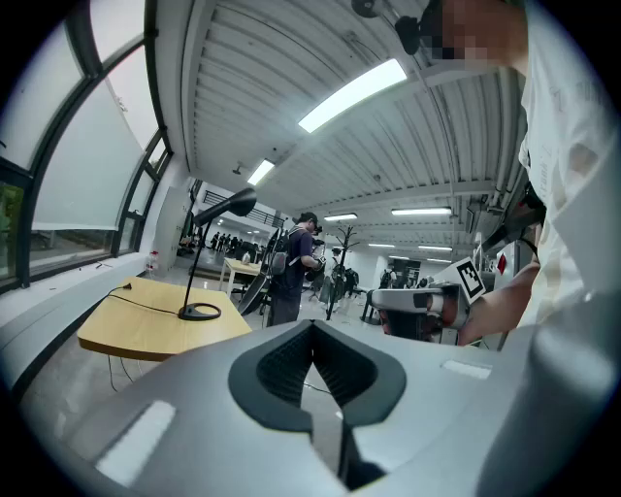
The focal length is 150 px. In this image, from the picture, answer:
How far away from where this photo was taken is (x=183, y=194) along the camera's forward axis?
2.38 metres

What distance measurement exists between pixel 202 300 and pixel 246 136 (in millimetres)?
2692

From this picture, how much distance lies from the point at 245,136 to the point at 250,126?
30.0 cm

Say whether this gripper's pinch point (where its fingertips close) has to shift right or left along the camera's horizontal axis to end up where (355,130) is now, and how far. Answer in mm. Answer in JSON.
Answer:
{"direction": "right", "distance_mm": 610}

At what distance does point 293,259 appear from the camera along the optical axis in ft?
4.32

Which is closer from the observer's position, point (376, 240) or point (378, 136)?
point (378, 136)

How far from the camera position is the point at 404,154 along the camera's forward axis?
1.76 meters

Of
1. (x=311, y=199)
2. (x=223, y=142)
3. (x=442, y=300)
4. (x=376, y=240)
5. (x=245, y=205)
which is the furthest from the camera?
(x=376, y=240)

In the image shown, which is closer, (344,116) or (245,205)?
(245,205)

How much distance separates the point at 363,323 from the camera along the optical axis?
3.02 meters

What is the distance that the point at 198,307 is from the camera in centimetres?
56.6

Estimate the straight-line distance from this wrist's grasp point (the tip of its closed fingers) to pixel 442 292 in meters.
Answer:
0.20

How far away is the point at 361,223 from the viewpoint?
16.868 feet

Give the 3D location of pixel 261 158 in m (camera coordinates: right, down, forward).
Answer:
(-1.008, -1.865, 2.687)

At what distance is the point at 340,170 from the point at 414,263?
4.54 meters

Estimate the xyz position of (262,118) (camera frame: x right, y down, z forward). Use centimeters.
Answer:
(-69.7, -189.8, 167.5)

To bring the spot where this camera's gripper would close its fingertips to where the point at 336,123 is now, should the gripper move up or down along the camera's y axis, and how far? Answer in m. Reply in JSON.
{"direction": "up", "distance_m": 1.571}

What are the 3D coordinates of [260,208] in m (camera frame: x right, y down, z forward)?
(-2.020, -1.642, 5.696)

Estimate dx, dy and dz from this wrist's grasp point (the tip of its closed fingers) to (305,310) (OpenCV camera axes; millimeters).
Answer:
(-124, 1389, 3158)

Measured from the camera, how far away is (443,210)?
7.066ft

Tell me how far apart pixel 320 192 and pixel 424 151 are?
2563mm

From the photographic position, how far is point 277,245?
1261mm

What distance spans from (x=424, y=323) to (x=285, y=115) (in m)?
2.45

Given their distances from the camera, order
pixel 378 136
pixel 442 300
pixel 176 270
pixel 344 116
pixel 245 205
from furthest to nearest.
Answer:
pixel 176 270 > pixel 378 136 > pixel 344 116 > pixel 245 205 > pixel 442 300

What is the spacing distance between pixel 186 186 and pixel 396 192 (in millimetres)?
5622

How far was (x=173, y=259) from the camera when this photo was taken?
2.70 metres

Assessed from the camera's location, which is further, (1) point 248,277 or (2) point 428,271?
(2) point 428,271
